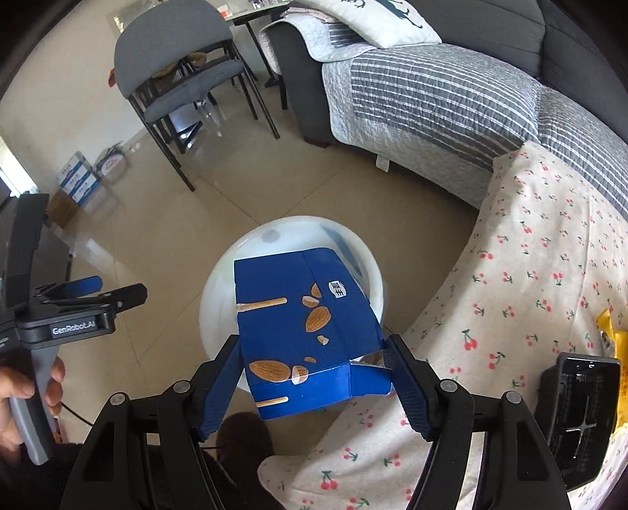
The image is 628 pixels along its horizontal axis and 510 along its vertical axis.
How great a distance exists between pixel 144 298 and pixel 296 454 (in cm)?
42.8

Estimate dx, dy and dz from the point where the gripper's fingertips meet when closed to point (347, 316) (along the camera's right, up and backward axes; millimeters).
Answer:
(15, 16, 7)

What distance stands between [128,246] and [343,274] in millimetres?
1150

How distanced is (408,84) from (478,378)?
0.539m

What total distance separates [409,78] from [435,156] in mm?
193

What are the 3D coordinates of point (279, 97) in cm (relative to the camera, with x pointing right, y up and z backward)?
(-23.9, 117.9, -127.3)

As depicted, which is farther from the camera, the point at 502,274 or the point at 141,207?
the point at 141,207

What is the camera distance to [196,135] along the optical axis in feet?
4.226

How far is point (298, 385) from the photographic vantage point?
0.313 feet

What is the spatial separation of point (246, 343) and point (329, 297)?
50 mm

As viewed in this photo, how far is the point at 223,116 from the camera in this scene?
1.341 meters

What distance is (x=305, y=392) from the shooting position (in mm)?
97

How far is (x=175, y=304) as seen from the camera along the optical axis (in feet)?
2.094

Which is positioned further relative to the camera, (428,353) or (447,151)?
(447,151)

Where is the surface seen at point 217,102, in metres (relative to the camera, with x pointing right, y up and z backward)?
(-0.894, 1.584, -1.653)

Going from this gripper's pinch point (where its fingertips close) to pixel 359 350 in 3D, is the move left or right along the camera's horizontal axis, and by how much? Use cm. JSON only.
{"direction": "right", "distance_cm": 1.9}

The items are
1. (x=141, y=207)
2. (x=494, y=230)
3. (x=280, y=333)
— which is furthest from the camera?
(x=141, y=207)

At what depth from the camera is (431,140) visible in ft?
1.421

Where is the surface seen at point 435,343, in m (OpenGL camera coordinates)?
(0.092, -0.052, -0.165)

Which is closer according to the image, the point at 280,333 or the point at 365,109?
the point at 280,333

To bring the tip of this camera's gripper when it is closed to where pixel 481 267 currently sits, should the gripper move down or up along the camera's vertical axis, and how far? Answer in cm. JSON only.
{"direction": "up", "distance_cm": 4.4}

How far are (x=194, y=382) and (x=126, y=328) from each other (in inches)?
33.48

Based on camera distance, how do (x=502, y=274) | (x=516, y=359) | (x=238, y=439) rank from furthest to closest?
1. (x=238, y=439)
2. (x=502, y=274)
3. (x=516, y=359)

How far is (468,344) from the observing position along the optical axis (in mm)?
156

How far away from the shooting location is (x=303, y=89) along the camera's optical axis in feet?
1.975

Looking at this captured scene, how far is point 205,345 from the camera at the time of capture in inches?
8.33

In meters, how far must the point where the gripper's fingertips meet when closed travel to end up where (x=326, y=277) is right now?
0.038
